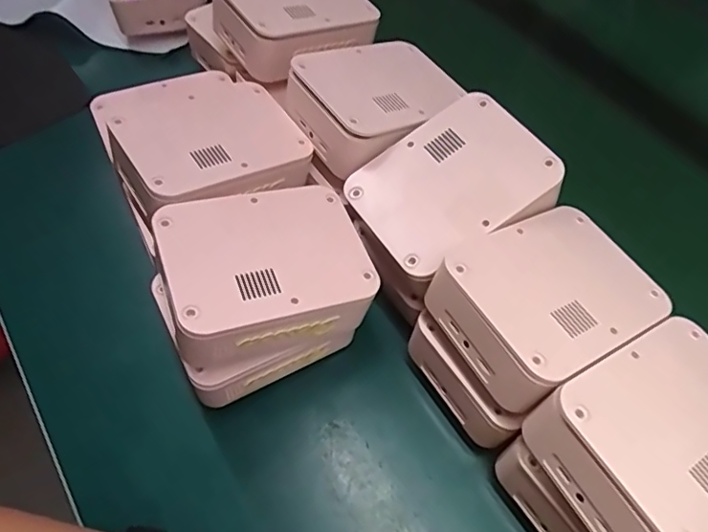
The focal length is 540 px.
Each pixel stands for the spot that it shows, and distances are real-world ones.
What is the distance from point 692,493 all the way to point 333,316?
207mm

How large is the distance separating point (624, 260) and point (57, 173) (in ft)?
1.819

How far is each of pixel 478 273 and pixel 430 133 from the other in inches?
4.74

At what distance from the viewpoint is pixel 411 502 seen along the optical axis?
1.191 feet

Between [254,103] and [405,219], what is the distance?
17.1cm

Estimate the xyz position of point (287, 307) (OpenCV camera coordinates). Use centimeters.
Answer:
(-4.0, 2.5, 32.1)

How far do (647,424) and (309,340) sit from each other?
20.1 cm

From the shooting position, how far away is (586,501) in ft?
0.906

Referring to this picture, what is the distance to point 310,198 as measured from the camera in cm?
37.6

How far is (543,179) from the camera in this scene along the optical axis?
1.153ft

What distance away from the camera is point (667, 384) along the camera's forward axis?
0.293 m

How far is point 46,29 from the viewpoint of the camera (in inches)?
23.43

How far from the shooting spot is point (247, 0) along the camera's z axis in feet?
1.404

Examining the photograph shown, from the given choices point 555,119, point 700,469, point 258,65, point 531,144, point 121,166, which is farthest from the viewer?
point 555,119

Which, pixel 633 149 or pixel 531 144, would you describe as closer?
pixel 531 144

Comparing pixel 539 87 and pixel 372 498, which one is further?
pixel 539 87

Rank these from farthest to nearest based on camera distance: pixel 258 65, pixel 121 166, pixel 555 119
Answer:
1. pixel 555 119
2. pixel 258 65
3. pixel 121 166

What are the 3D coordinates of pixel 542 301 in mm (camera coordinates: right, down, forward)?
(110, 21, 316)

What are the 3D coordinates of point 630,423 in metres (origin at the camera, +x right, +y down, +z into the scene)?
(0.140, 0.080, 0.272)

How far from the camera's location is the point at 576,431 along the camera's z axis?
0.873 ft

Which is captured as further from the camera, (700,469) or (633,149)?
(633,149)

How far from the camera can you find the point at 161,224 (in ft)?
1.098

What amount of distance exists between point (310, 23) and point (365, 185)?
6.65 inches
